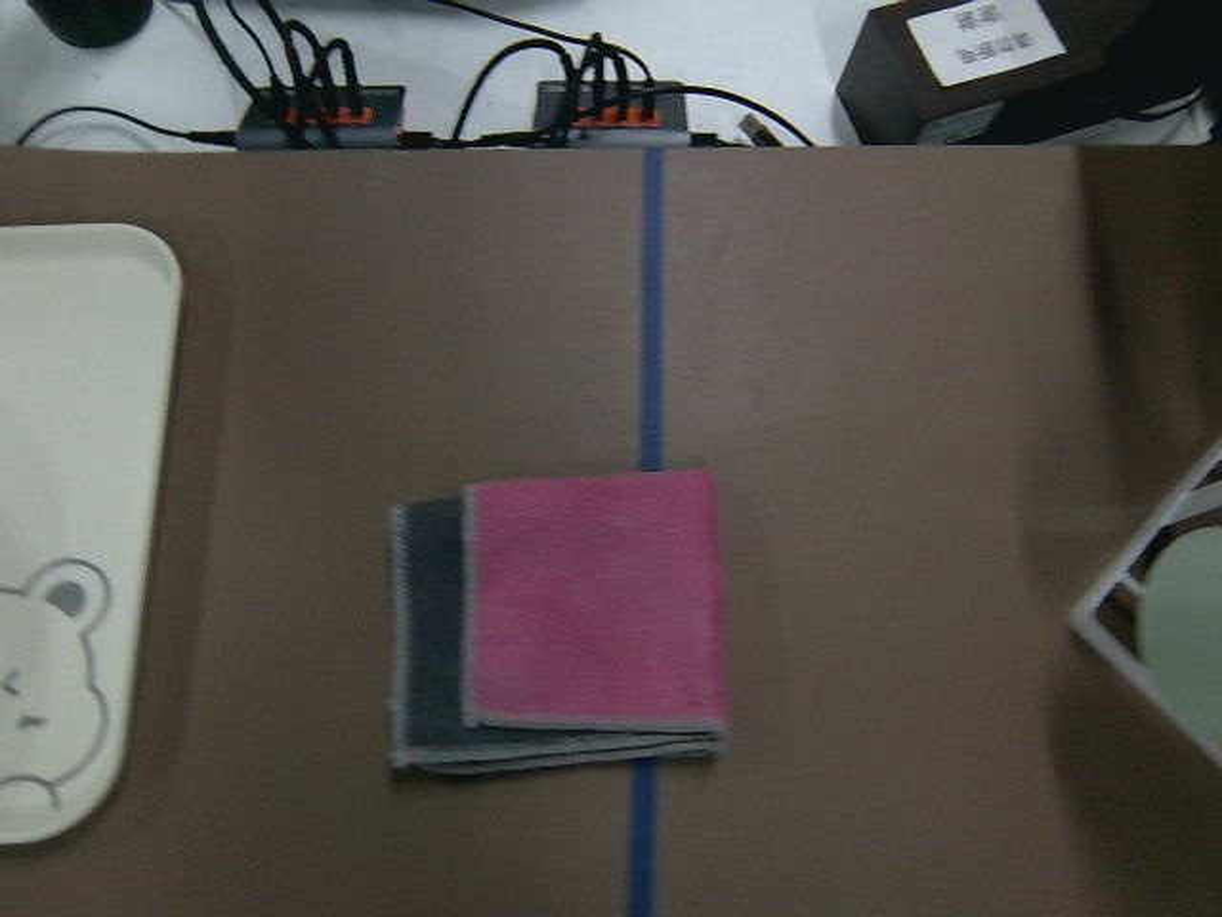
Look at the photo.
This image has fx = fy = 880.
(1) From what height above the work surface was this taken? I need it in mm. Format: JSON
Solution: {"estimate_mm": 386}
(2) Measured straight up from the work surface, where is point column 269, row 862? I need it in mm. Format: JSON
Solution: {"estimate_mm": 0}
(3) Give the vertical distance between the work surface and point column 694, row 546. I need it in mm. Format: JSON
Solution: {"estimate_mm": 15}
